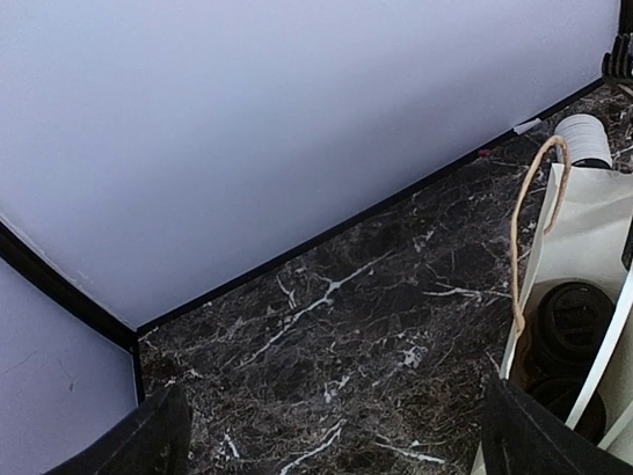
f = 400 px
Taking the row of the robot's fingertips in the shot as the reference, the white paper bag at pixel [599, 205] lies above it.
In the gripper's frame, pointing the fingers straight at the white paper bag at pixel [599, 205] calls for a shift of 21.9 cm to the right and 2.8 cm down.
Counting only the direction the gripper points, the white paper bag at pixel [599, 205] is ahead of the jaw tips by 18.4 cm.
